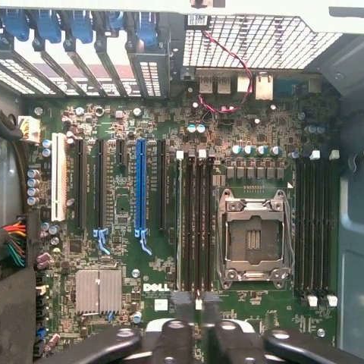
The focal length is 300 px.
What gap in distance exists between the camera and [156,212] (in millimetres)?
306

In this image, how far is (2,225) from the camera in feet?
0.887

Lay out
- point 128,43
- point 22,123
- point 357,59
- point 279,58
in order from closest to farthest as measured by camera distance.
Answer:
point 128,43 → point 357,59 → point 279,58 → point 22,123

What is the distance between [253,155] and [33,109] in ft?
0.759

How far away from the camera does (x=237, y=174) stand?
305 millimetres

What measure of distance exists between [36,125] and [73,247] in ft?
0.420

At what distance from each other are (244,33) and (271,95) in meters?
0.087

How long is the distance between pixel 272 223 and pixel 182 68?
0.179 metres

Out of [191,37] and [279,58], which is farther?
[279,58]

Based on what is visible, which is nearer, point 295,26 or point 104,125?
point 295,26

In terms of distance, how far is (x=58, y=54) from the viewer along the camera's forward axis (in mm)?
206

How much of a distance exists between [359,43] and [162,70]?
5.54 inches

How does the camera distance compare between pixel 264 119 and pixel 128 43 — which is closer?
pixel 128 43

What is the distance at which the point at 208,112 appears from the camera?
0.306m

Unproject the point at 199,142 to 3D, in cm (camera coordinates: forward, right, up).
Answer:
(31.0, 1.8, 4.1)

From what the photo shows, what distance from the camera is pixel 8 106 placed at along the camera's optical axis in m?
0.280

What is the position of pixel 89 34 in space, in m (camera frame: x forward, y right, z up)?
(0.192, -0.059, 0.095)

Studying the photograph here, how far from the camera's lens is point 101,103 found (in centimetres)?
30.7

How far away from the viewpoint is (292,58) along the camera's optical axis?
0.252 meters

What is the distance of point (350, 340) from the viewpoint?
11.50 inches

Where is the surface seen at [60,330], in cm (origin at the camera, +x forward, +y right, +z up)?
(30.3, -12.4, -15.3)

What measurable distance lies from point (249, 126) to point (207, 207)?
0.095 meters

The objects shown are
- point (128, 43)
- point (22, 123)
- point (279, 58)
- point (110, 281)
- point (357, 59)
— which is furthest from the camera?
point (110, 281)
